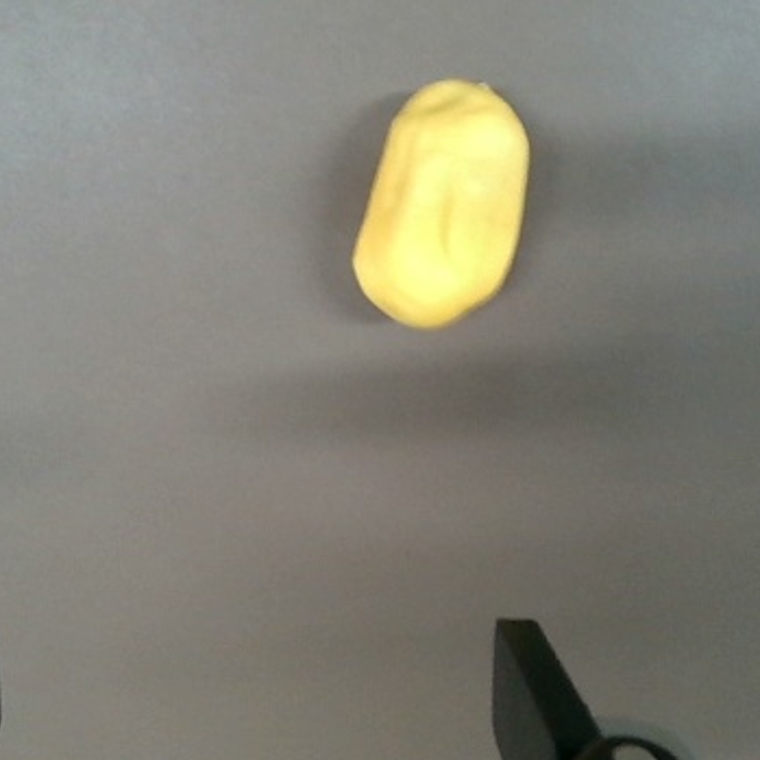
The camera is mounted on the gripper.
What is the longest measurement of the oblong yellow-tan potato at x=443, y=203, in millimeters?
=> 92 mm
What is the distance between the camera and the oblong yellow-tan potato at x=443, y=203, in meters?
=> 0.304 m
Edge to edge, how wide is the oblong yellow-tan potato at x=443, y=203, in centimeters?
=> 5.6 cm
